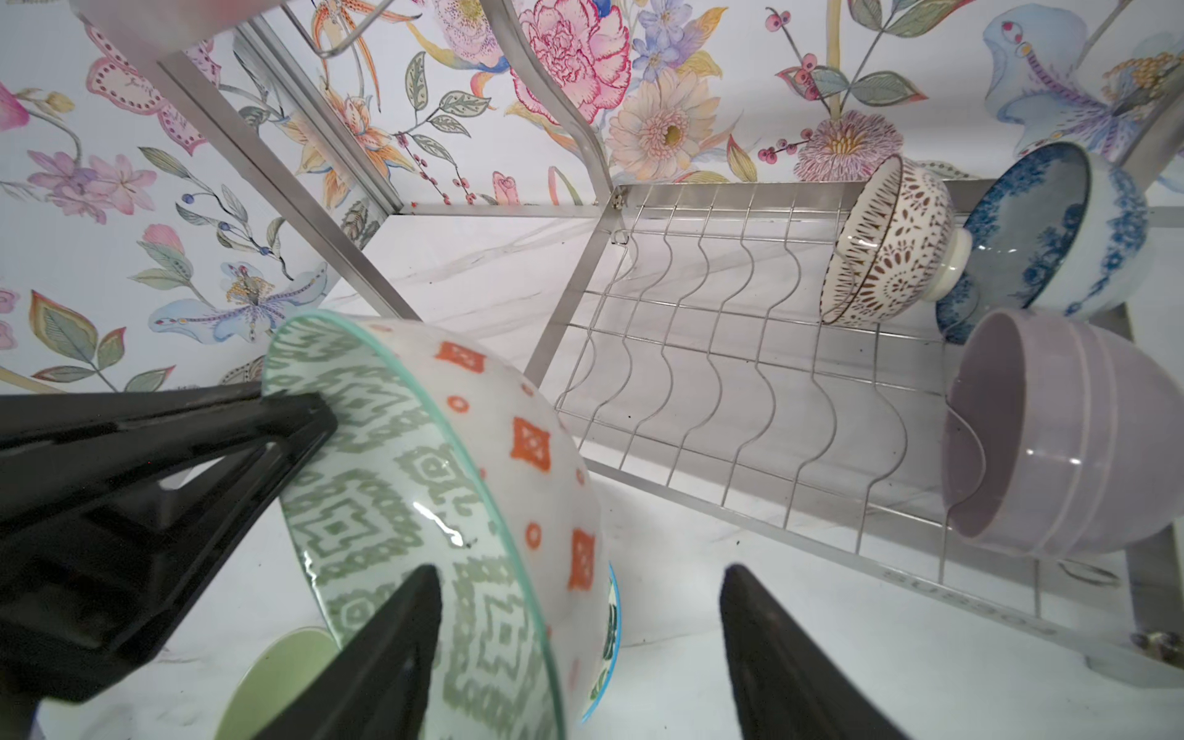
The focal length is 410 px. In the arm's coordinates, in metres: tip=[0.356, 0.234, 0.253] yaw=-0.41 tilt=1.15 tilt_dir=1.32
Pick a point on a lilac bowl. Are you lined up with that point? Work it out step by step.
Lilac bowl: at (1056, 449)
Going straight down, the gripper lands at: (572, 586)
Gap right in the image ~ 0.167 m
Gap up in the image ~ 0.053 m
Image right, in the arm's axes = (cos(yaw), sin(yaw)) = (cos(-0.41), sin(-0.41)) = (0.917, -0.399)
Image up, in the arm's axes = (-sin(yaw), cos(yaw)) = (0.399, 0.917)
Move = gap right * image right + gap up * image up = 0.167 * (0.917, -0.399) + 0.053 * (0.399, 0.917) = (0.174, -0.018) m
New position = tip + move = (0.356, 0.234) + (0.174, -0.018) = (0.530, 0.216) m
Length of the move = sqrt(0.174**2 + (-0.018)**2) = 0.175 m
Lined up (within 0.02 m)? 0.175 >= 0.02, so no
